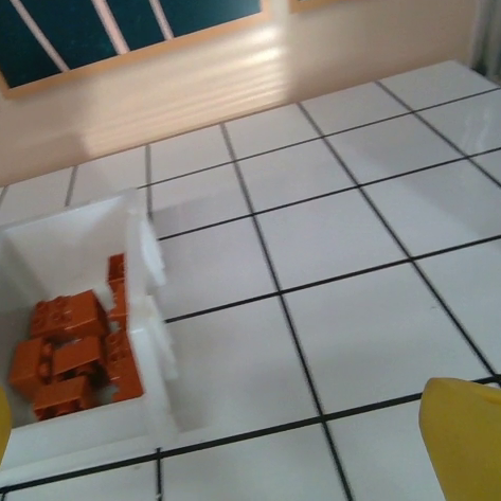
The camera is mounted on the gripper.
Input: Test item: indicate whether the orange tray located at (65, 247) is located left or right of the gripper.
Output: From what I can see, left.
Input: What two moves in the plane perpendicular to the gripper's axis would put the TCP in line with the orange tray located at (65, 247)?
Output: It's 4.5in to the left and 3.0in down.
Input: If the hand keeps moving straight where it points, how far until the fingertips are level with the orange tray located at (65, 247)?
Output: Roughly 9.3in ahead of the tips.
